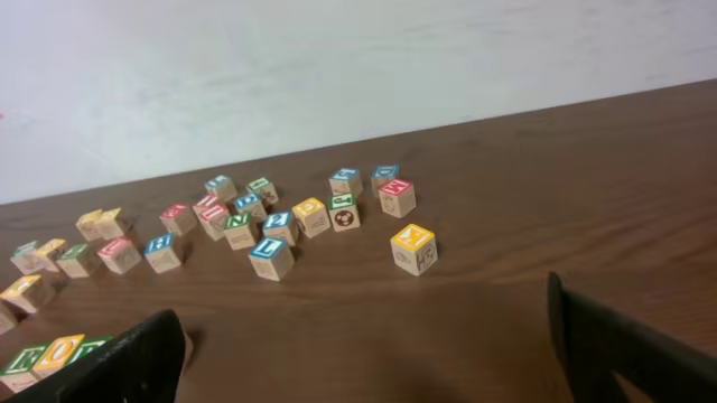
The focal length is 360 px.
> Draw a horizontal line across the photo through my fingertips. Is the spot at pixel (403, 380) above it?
no
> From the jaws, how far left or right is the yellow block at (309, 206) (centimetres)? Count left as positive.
5.3
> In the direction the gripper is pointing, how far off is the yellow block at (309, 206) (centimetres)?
29.7
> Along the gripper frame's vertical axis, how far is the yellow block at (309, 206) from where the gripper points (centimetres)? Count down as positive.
10.5
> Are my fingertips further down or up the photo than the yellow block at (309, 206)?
down
